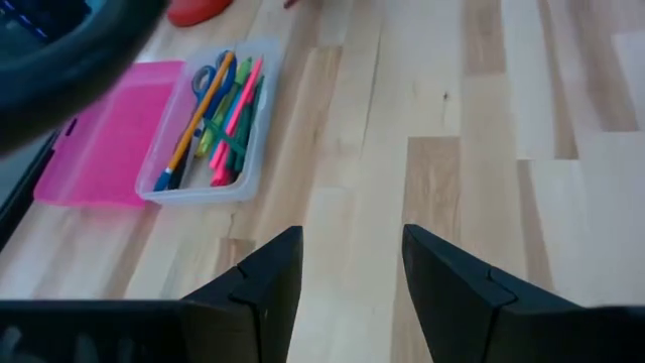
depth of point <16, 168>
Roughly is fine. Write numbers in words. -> forty-seven centimetres
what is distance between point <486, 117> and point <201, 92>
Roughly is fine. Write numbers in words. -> thirty-three centimetres
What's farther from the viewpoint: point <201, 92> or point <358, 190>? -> point <201, 92>
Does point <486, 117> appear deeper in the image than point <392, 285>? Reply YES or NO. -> YES
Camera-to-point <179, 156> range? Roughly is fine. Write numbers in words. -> thirty-seven centimetres
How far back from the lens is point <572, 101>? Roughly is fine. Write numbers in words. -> twenty-eight centimetres
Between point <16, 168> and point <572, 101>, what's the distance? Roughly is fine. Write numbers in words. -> sixty-nine centimetres
